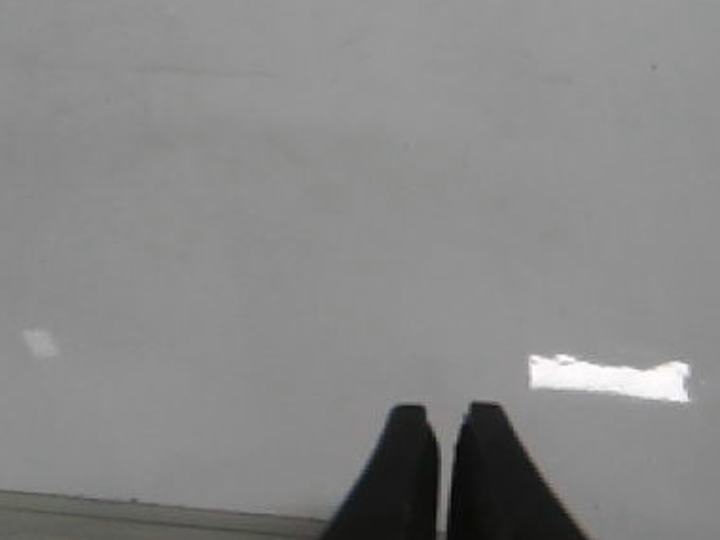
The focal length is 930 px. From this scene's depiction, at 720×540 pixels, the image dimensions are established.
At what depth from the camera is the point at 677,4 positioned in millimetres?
159

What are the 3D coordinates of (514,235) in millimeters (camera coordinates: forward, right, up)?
(163, 27, 6)

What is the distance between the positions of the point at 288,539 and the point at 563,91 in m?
0.091

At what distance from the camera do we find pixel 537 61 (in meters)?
0.162

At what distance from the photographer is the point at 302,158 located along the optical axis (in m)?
0.168

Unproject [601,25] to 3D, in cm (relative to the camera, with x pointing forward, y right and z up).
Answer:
(16.1, 4.3, 4.3)

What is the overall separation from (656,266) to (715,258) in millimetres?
10

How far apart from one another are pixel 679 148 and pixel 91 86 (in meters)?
0.105

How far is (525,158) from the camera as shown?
163 millimetres

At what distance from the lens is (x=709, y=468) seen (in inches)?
6.27

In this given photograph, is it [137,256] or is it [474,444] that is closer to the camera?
[474,444]

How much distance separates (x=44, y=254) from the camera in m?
0.173

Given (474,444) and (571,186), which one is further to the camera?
(571,186)

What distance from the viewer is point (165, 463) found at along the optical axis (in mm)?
170

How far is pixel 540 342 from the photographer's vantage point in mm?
163

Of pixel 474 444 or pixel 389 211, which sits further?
pixel 389 211

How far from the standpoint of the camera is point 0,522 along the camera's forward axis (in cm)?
17.1

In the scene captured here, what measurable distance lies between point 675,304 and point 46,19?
0.123 meters

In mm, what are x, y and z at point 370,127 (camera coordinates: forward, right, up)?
(166, 2, 25)

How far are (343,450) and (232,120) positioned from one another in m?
0.062

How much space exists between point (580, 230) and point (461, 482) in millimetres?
78
